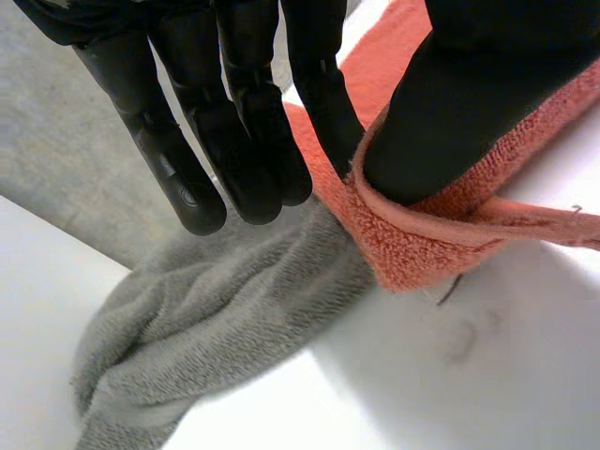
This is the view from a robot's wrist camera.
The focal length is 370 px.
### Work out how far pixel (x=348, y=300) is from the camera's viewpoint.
18.6 cm.

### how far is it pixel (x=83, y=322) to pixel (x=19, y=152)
30.0 cm.

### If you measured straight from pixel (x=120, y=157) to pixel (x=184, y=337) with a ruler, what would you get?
43.2 cm.

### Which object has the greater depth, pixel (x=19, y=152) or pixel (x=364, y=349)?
Pixel (x=19, y=152).

